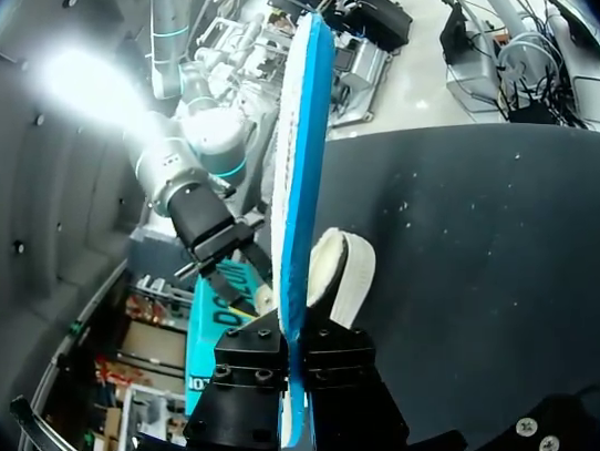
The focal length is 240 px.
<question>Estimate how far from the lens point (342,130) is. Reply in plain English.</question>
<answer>The depth is 205.9 centimeters.</answer>
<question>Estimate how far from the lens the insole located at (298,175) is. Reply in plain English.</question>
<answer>The depth is 6.4 centimeters.</answer>
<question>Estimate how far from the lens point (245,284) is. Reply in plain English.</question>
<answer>The depth is 60.7 centimeters.</answer>
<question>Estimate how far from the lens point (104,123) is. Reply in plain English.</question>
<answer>The depth is 260.3 centimeters.</answer>
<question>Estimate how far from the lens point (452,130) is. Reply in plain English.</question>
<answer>The depth is 20.1 centimeters.</answer>
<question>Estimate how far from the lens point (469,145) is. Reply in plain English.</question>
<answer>The depth is 17.7 centimeters.</answer>
